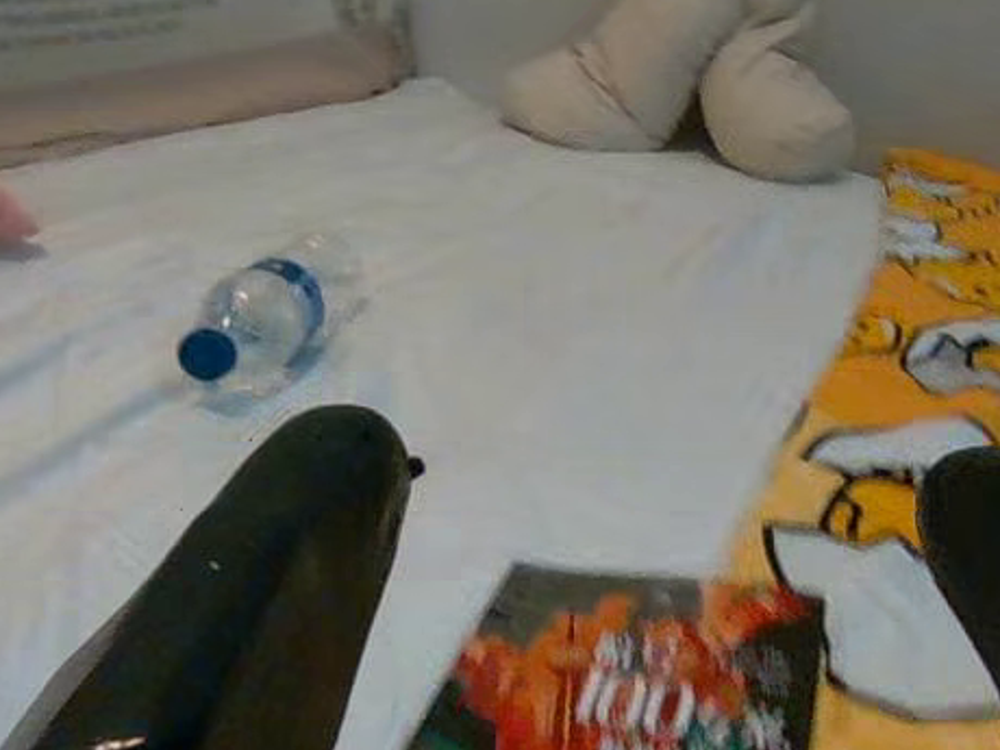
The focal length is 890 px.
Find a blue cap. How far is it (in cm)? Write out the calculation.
Pixel: (205, 351)
Edge pixels: (188, 373), (227, 334)
Span in the image = √((227 - 188)² + (373 - 334)²) = 55 px
Physical span ≈ 2.9 cm
Distance = focal length · physical span / span in the image = 890 · 2.9 / 55 = 46.9 cm
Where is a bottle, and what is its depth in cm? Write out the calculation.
Pixel: (279, 307)
Edge pixels: (230, 274), (309, 349)
Span in the image = √((309 - 230)² + (349 - 274)²) = 109 px
Physical span ≈ 6.3 cm
Distance = focal length · physical span / span in the image = 890 · 6.3 / 109 = 51.4 cm
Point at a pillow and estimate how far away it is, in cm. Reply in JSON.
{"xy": [85, 16], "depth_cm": 90.7}
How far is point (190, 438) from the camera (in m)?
0.47
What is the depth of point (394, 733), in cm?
32.1
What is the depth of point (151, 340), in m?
0.56
